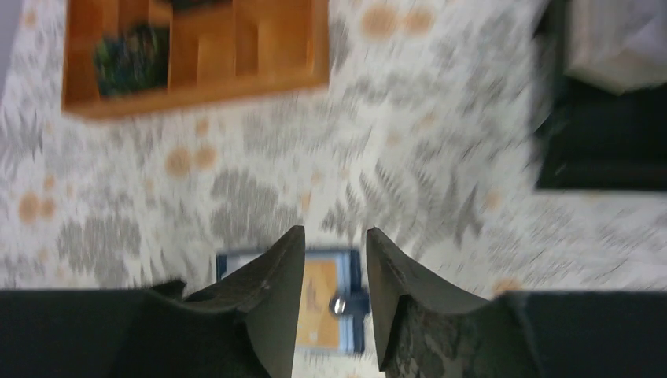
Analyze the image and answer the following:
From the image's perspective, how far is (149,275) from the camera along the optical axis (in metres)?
0.42

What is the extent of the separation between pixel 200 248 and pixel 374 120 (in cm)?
24.7

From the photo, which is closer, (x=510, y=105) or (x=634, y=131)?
(x=634, y=131)

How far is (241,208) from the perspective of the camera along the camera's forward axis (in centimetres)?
38.7

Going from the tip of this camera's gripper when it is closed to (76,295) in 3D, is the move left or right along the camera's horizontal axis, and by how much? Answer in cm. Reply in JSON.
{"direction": "left", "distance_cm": 2.5}

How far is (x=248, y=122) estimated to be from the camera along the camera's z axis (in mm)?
394

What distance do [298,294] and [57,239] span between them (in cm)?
51.1

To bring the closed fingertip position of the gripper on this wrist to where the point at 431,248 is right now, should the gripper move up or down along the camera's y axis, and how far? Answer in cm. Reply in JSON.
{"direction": "down", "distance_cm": 3.4}

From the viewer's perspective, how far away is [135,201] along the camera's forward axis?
436 mm

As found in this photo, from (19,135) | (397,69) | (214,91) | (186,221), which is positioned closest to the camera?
(397,69)

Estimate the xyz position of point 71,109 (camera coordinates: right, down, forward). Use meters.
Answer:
(-0.329, -0.104, 0.417)

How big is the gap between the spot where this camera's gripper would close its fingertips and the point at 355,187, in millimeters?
201

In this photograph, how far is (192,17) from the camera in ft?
1.23

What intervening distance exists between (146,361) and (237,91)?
37.1 centimetres

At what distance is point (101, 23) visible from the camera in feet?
1.50

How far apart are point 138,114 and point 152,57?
0.10m

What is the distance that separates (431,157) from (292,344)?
0.25m

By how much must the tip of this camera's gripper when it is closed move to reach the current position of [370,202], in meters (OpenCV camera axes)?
(0.034, -0.008, 0.193)

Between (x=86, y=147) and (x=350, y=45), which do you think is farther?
(x=86, y=147)

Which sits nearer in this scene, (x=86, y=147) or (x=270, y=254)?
(x=270, y=254)

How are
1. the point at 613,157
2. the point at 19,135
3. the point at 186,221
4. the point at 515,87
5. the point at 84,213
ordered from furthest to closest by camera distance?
the point at 19,135
the point at 84,213
the point at 186,221
the point at 515,87
the point at 613,157

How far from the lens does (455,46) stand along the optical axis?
32.9 cm

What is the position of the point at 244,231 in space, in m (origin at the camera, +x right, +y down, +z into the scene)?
(-0.104, 0.044, 0.384)

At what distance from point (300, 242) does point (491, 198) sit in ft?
0.77

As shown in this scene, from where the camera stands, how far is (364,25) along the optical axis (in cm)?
35.9

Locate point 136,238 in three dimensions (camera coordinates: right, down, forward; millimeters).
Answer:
(-256, 58, 431)

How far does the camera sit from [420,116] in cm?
33.4
